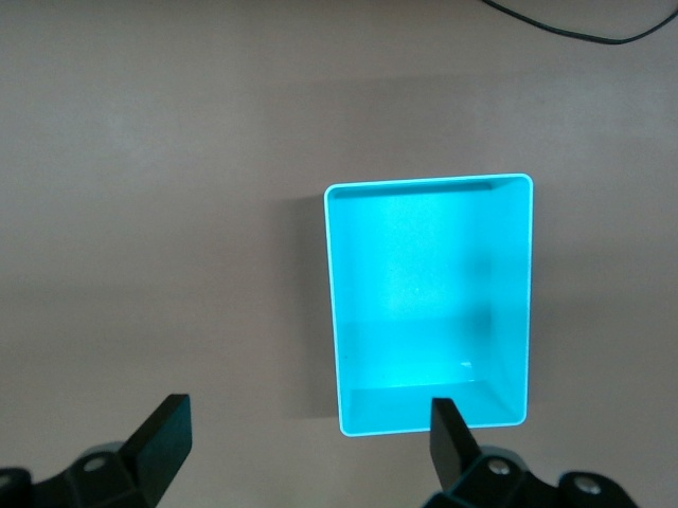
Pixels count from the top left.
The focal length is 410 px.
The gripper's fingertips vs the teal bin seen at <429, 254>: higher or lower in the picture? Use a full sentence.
In the picture, the gripper's fingertips appear lower than the teal bin seen at <429, 254>.

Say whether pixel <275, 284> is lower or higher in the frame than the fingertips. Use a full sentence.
In the frame, pixel <275, 284> appears higher than the fingertips.

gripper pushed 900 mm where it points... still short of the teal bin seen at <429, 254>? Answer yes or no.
No.

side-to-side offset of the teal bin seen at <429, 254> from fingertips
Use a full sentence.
With respect to the gripper tips, the lateral displacement of the teal bin seen at <429, 254> is 14.1 cm right.

